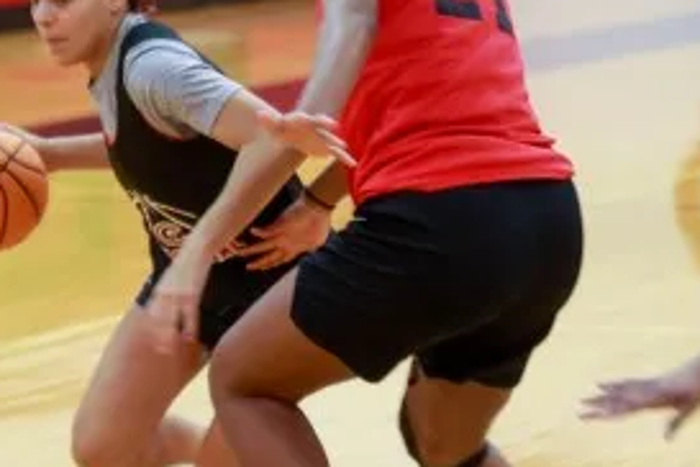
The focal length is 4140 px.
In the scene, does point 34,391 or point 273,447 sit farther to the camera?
point 34,391

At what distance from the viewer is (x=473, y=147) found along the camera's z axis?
6.89 metres

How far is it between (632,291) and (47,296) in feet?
6.54

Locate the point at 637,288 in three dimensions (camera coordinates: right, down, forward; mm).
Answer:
(956, 184, 13772)

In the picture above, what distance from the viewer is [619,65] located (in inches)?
923

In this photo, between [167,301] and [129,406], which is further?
[129,406]

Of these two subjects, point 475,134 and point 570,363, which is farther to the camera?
point 570,363

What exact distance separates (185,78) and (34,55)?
60.7ft

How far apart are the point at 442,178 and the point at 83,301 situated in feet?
23.4

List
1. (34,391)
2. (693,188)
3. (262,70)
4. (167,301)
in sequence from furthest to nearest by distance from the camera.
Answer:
(262,70)
(693,188)
(34,391)
(167,301)

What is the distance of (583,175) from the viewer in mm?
17522

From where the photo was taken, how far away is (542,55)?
79.9ft

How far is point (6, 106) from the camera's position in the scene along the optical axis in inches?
857

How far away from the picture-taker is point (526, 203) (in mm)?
6929

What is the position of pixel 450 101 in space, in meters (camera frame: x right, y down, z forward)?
(0.17, -0.22, 6.91)

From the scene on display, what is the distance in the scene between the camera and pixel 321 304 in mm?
6822

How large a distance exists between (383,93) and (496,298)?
40 cm

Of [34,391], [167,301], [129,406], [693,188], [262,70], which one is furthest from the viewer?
[262,70]

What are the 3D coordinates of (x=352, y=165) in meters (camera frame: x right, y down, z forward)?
(0.00, -0.11, 6.76)

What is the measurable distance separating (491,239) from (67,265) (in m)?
8.19

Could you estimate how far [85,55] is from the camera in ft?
26.4

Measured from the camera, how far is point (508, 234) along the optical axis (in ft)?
22.5

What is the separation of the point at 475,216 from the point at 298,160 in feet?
1.01
